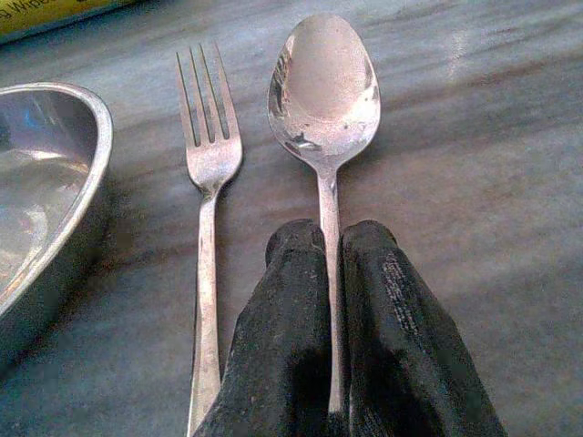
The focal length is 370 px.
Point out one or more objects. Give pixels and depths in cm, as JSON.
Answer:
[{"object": "spoon", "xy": [326, 81], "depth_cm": 13.7}]

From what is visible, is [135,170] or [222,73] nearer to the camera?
[135,170]

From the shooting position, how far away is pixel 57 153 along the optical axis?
156 mm

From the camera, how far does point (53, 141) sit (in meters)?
0.16

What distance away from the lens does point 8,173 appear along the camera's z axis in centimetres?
16.1

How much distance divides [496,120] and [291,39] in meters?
0.08

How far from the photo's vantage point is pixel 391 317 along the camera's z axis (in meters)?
0.06

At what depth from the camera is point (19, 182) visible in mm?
158

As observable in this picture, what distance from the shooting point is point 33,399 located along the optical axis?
0.10m

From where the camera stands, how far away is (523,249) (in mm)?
99

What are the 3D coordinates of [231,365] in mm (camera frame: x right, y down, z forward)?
(-10, 24, 59)

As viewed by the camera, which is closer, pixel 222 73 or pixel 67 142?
pixel 67 142

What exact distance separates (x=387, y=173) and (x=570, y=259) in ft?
0.18

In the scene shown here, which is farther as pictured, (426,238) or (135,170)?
(135,170)

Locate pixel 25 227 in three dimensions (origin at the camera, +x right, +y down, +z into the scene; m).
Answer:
(-0.104, 0.005, 0.143)

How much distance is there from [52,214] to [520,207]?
0.534ft

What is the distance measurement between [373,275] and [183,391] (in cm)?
5.9

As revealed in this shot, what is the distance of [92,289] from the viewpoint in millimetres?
119
